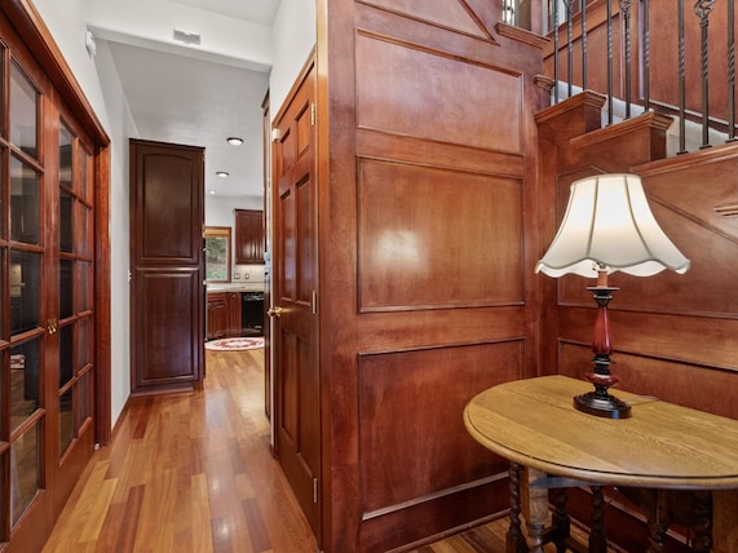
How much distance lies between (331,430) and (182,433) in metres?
1.85

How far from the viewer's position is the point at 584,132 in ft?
5.45

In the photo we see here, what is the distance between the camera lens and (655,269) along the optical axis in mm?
1198

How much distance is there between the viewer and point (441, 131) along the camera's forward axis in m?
1.66

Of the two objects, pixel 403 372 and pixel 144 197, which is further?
pixel 144 197

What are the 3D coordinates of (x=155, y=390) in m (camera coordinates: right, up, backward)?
(-2.02, -1.09, -3.63)

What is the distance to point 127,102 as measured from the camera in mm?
3397

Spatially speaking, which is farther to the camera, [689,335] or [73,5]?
[73,5]

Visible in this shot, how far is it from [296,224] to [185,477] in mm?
1567

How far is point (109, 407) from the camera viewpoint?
2538 mm

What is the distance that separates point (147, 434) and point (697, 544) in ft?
9.87

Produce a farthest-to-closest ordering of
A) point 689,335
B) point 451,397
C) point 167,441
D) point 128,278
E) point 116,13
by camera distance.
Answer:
point 128,278 > point 167,441 > point 116,13 > point 451,397 > point 689,335

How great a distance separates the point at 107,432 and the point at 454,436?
229 cm

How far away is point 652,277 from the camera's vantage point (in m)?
1.45

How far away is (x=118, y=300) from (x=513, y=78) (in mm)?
3026

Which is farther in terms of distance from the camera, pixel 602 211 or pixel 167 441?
pixel 167 441

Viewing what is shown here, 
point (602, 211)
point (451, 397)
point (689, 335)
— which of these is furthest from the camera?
point (451, 397)

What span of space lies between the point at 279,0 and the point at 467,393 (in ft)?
7.94

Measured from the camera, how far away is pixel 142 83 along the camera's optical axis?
10.1 feet

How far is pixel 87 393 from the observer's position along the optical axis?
2.32 meters

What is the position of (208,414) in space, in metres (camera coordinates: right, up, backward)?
(-1.32, -1.13, -3.15)

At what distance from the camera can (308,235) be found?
69.8 inches

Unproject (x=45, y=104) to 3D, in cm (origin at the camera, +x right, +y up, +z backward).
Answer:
(-140, 75, -165)
